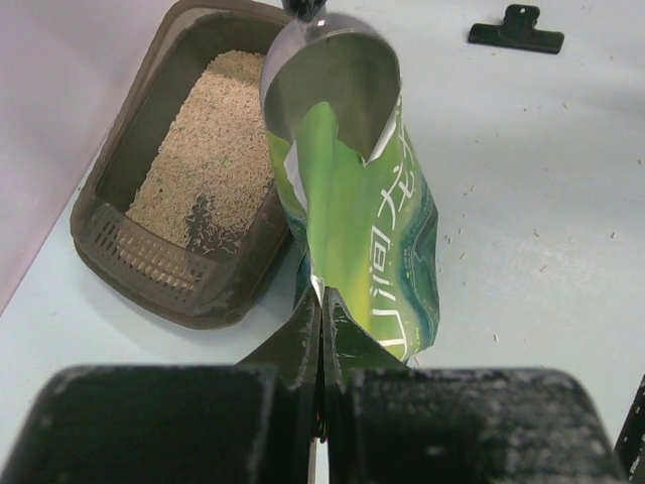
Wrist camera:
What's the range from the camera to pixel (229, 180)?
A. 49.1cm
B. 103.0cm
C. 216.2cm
A
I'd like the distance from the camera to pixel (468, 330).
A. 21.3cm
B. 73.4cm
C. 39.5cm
C
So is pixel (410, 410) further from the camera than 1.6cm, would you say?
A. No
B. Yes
B
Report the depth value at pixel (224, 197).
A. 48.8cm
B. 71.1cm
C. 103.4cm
A
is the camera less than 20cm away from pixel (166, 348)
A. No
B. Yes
A
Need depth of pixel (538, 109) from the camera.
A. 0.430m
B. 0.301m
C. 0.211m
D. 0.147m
A
